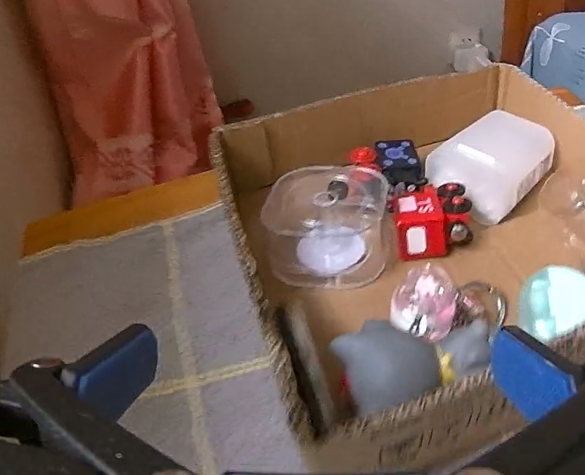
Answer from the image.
The white container at (493,164) is at a depth of 33 centimeters.
The grey checked cloth at (190,283) is at a depth of 36 centimeters.
The pink curtain at (99,16) is at a depth of 63 centimeters.
The red toy truck at (426,223) is at a depth of 31 centimeters.
The spot at pixel (496,45) is at a depth of 117 centimeters.
The spot at pixel (31,8) is at a depth of 61 centimeters.
The range from the camera to the spot at pixel (116,109) is 72 centimeters.
The depth of the spot at pixel (325,42) is 108 centimeters.
